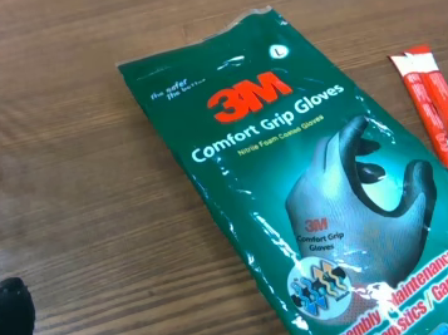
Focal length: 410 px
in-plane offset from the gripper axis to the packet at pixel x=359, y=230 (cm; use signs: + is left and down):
(-6.1, 5.9)
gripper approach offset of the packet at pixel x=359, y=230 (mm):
106
